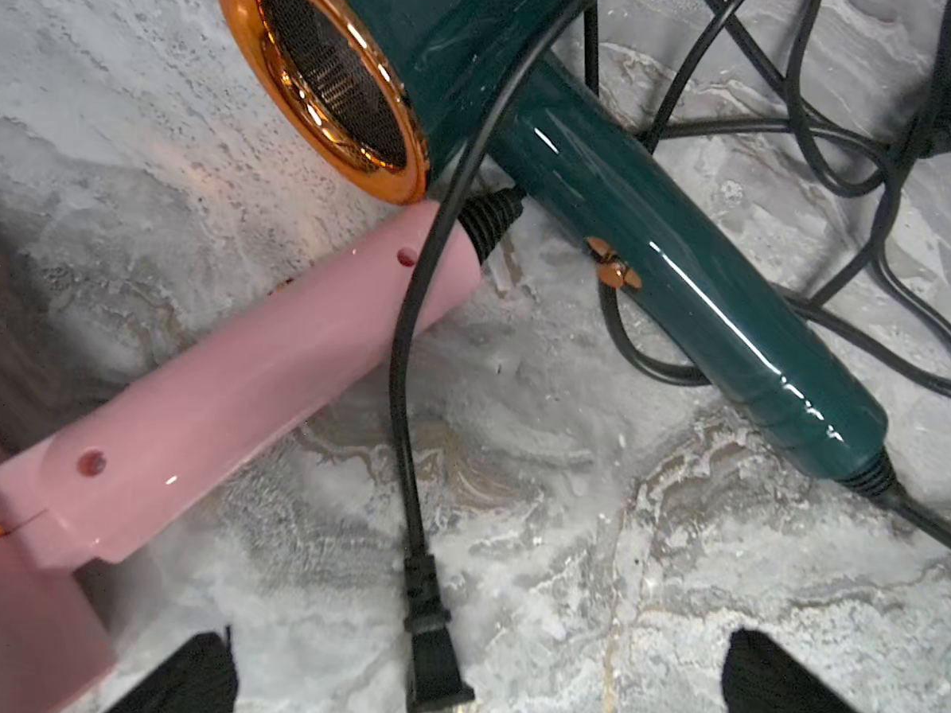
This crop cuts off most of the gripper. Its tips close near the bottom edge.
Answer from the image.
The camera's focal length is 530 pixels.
Tell me how much farther the gripper must advance to line up with the pink dryer at (x=224, y=383). No need to be exact.
Answer:
Roughly 2 in.
Is the gripper to the left of the pink dryer at (x=224, y=383) in the image?
Answer:
no
